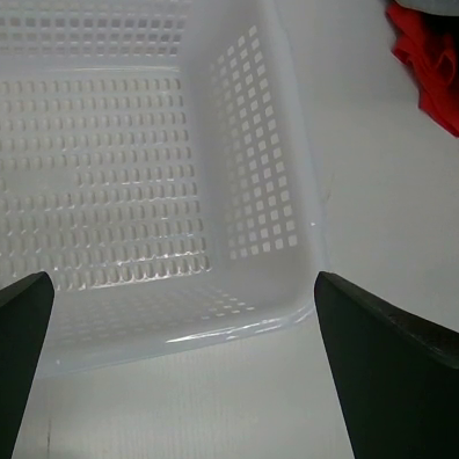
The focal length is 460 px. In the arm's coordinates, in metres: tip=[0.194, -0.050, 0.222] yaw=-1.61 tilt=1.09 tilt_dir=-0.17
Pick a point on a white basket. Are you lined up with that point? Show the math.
White basket: at (80, 115)
Going straight down, the gripper lands at: (120, 301)
Gap right in the image ~ -0.034 m
Gap up in the image ~ 0.150 m
Image right, in the arm's axes = (cos(yaw), sin(yaw)) = (cos(-1.61), sin(-1.61)) = (-0.039, -0.999)
Image up, in the arm's axes = (-sin(yaw), cos(yaw)) = (0.999, -0.039)
Move = gap right * image right + gap up * image up = -0.034 * (-0.039, -0.999) + 0.150 * (0.999, -0.039) = (0.151, 0.028) m
Target = tip + move = (0.194, -0.050) + (0.151, 0.028) = (0.345, -0.022) m
Length of the move = sqrt(0.151**2 + 0.028**2) = 0.154 m
Lined up (within 0.02 m)? 0.154 >= 0.02, so no
